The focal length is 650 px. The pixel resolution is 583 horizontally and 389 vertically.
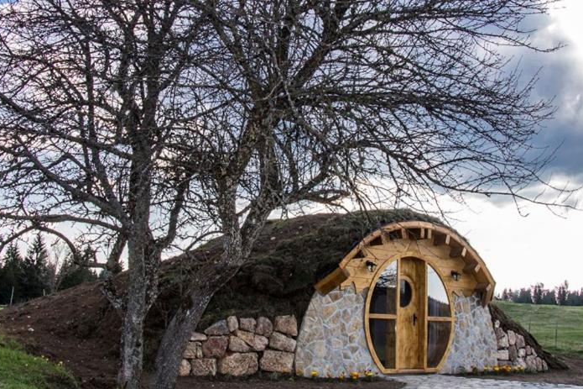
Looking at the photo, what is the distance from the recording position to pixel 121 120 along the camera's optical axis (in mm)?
6529

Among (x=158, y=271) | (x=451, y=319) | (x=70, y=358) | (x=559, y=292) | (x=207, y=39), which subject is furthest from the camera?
(x=559, y=292)

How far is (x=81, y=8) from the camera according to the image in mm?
6982

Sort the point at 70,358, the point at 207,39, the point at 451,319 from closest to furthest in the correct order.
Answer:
the point at 207,39 < the point at 70,358 < the point at 451,319

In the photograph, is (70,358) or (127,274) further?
(127,274)

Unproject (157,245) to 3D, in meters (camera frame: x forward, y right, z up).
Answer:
(8.30, -1.71, -0.65)

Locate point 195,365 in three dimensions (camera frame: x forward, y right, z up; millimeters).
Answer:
(11666, -1701, -3021)

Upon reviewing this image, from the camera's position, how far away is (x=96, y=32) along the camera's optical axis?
6349 mm

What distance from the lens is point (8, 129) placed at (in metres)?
6.94

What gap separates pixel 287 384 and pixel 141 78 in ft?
23.9

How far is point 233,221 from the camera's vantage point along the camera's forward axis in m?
7.26

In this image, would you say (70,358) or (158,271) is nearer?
(158,271)

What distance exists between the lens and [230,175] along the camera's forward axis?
7.07m

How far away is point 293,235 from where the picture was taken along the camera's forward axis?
579 inches

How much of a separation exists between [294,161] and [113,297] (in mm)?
3525

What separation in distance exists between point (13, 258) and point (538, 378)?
11142mm

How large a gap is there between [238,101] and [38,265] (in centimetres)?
506

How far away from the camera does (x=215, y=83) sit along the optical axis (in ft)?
21.2

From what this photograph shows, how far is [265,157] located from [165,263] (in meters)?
9.21

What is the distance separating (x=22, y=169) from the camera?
7.60 meters

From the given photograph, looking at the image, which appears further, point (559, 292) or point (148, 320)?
point (559, 292)

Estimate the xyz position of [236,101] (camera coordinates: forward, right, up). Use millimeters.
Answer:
(6584, -565, 950)

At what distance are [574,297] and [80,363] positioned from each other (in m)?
68.2
